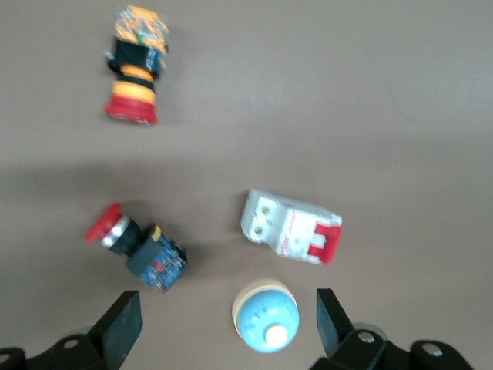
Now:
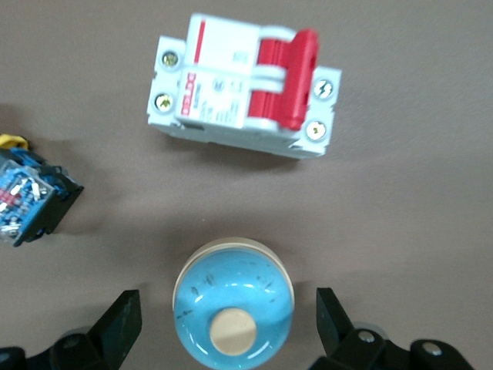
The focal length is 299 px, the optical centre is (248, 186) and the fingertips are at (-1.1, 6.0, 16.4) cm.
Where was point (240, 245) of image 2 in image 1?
[275, 287]
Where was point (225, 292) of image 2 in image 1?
[272, 315]
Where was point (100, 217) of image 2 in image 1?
[193, 268]
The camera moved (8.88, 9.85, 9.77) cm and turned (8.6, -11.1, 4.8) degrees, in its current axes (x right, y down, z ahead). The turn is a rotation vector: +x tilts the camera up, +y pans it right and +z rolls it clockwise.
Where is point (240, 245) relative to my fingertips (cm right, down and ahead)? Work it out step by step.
Same point in image 1: (275, 287)
Lens distortion: small
With the camera's turn undone = (275, 287) rotated by (-8.6, 11.1, -4.8) degrees = (351, 340)
Disparity in x = 351 − 240 = 111 px
Pixels from centre = 351 − 248 = 103 px
Depth = (focal length × move right − pixels from centre × move ahead) ÷ disparity = (299 × 8.88 − 103 × 9.77) ÷ 111 = (2655.12 − 1006.31) ÷ 111 = 1648.81 ÷ 111 = 14.9 cm
Right of the camera = (x − centre x) × depth ÷ focal length = (240 − 248) × 14.9 ÷ 299 = -0.4 cm
Down from the camera = (y − centre y) × depth ÷ focal length = (245 − 186) × 14.9 ÷ 299 = 2.9 cm
From the fingertips = (right, down, depth) − fingertips = (-0.4, 2.9, 14.9) − (-1.1, 6.0, 16.4) = (0.7, -3.1, -1.5) cm
Between the fingers? no
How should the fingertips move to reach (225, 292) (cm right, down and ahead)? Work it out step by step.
Same point in image 1: (272, 315)
Lens distortion: small
With the camera's turn undone = (272, 315) rotated by (-8.6, 11.1, -4.8) degrees = (351, 374)
Disparity in x = 351 − 225 = 126 px
Pixels from centre = 351 − 248 = 103 px
Depth = (focal length × move right − pixels from centre × move ahead) ÷ disparity = (299 × 8.88 − 103 × 9.77) ÷ 126 = (2655.12 − 1006.31) ÷ 126 = 1648.81 ÷ 126 = 13.1 cm
Right of the camera = (x − centre x) × depth ÷ focal length = (225 − 248) × 13.1 ÷ 299 = -1.0 cm
Down from the camera = (y − centre y) × depth ÷ focal length = (292 − 186) × 13.1 ÷ 299 = 4.6 cm
From the fingertips = (right, down, depth) − fingertips = (-1.0, 4.6, 13.1) − (-1.1, 6.0, 16.4) = (0.1, -1.4, -3.3) cm
Between the fingers? maybe
